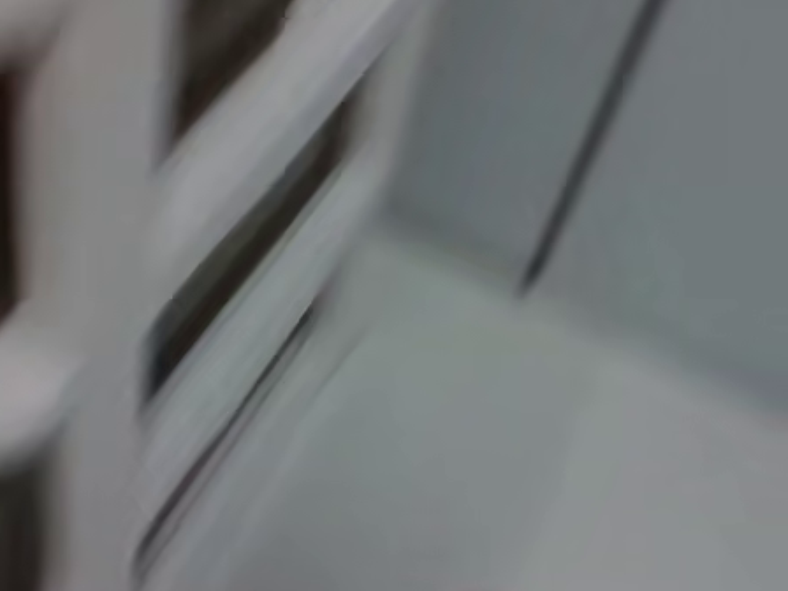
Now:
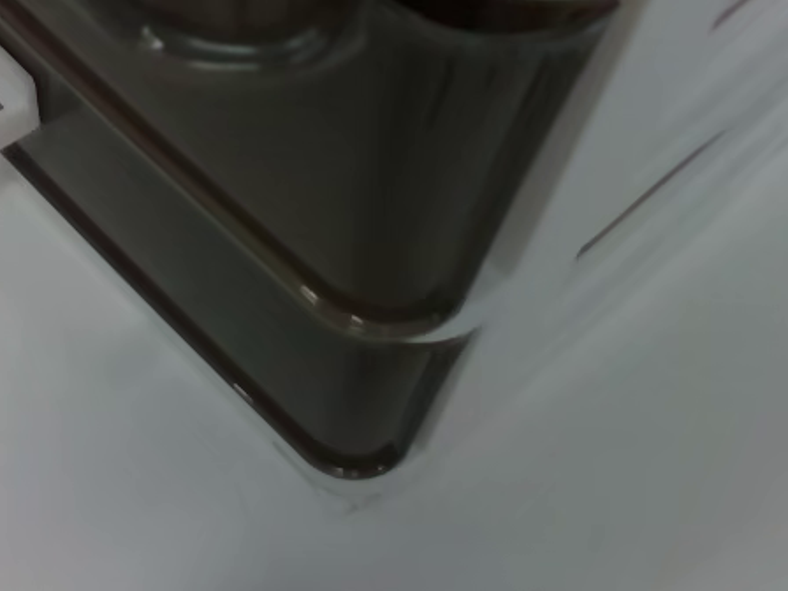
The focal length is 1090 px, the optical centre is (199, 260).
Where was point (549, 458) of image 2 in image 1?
out of view
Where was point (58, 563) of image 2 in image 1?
out of view
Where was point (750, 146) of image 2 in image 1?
[314, 361]
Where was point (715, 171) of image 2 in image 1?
[292, 387]
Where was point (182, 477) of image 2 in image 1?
out of view
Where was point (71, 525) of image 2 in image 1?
out of view
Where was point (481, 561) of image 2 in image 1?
out of view
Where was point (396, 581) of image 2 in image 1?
out of view
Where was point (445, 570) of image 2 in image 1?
out of view
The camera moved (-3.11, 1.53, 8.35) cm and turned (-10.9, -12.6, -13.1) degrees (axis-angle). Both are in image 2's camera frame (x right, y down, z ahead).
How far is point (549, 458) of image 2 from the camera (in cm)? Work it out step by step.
Same point in image 1: out of view, so can't triangulate
Depth: about 31.2 cm
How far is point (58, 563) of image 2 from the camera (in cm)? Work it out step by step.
Same point in image 1: out of view, so can't triangulate
Depth: about 29.3 cm
